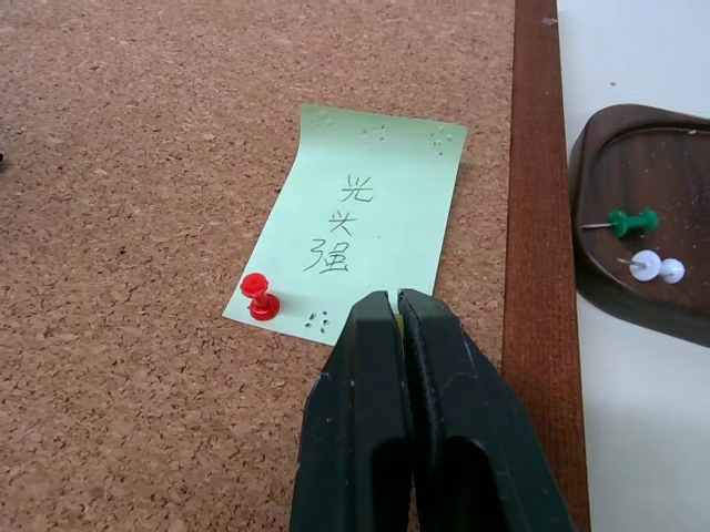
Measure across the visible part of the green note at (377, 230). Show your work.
True size ≈ 5.1 cm
Opposite edges: (274, 205), (440, 246)
Size in the image = sqrt((440 - 274)^2 + (246 - 205)^2) = 171 px
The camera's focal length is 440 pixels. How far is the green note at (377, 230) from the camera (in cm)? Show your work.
Distance from the camera = focal length * true size / size in the image = 440 * 5.1 / 171 = 13.1 cm
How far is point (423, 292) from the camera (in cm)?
11.4
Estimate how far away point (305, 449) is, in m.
0.059
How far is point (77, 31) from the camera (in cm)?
18.6
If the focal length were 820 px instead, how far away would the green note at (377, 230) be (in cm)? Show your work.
Distance from the camera = focal length * true size / size in the image = 820 * 5.1 / 171 = 24.5 cm
